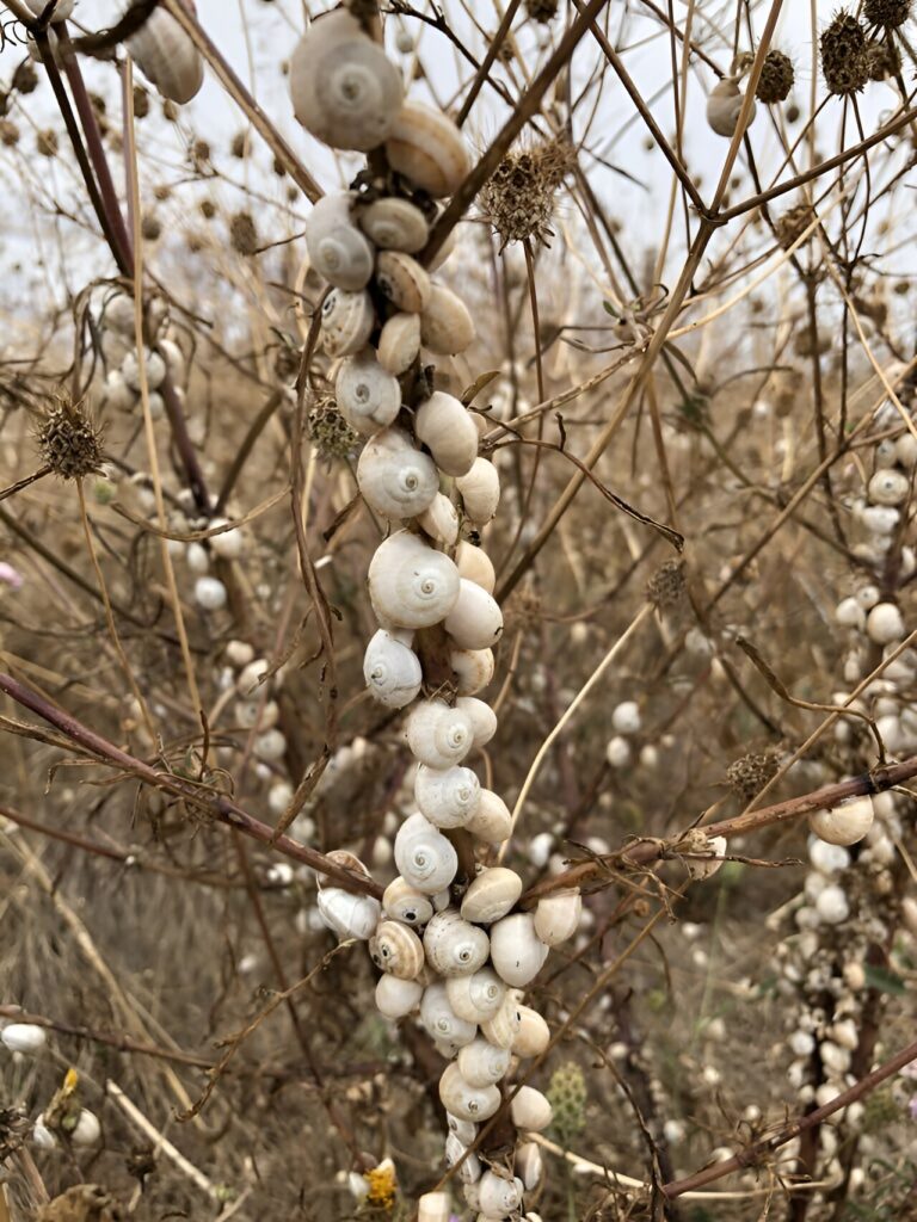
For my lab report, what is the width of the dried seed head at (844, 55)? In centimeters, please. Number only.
0.8
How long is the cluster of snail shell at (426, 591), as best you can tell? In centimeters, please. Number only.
17.7
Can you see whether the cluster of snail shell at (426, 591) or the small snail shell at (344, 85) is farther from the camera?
cluster of snail shell
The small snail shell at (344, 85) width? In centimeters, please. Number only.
1.7
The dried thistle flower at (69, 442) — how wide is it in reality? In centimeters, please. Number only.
1.1
